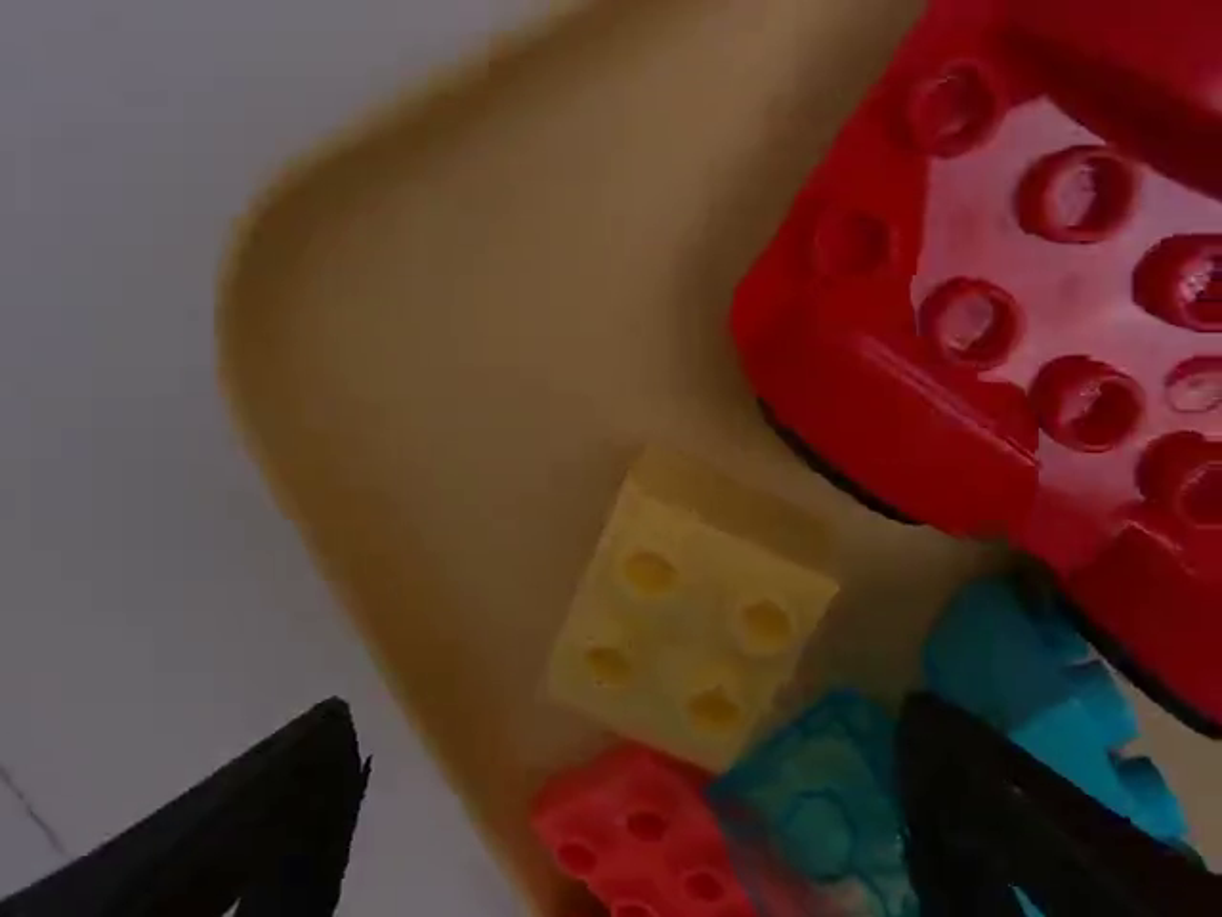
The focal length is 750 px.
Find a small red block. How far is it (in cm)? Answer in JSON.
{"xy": [638, 831], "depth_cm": 13.3}
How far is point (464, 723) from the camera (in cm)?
14.8
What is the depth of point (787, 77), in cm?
9.7
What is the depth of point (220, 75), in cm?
11.8
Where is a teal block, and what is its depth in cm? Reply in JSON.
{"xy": [820, 801], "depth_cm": 12.2}
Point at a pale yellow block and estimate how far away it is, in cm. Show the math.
Position in the image: (676, 612)
Opposite edges: (637, 739), (752, 489)
Apparent size = √((752 − 637)² + (739 − 489)²) = 275 px
Actual size ≈ 4.4 cm
Distance = focal length × actual size / apparent size = 750 × 4.4 / 275 = 12.0 cm
